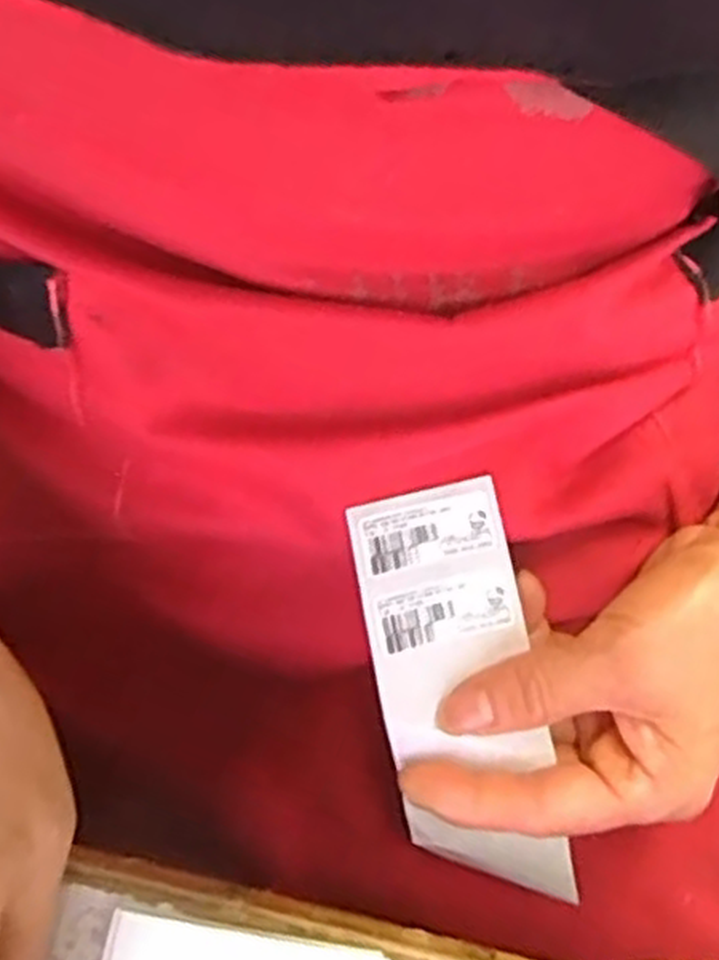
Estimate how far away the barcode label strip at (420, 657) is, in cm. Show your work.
Opposite edges: (436, 487), (530, 891)
Real span ≈ 13.6 cm
Span in the image = √((530 − 436)² + (891 − 487)²) = 415 px
Focal length ≈ 920 px
Distance from the camera = focal length × real span / span in the image = 920 × 13.6 / 415 = 30.1 cm
